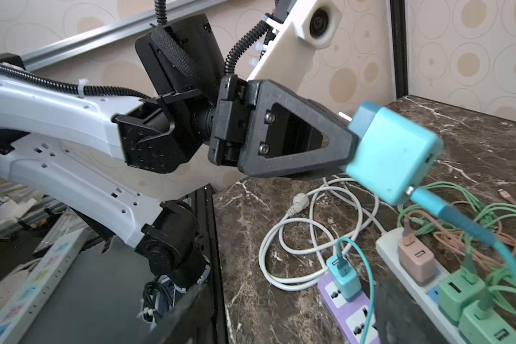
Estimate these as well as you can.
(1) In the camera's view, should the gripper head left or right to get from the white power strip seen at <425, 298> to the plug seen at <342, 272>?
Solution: left
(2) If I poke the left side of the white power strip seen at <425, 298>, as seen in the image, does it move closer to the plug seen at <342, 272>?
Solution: no
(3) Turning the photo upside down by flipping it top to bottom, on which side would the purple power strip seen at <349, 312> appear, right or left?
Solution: right
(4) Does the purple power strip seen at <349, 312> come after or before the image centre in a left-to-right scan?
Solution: after
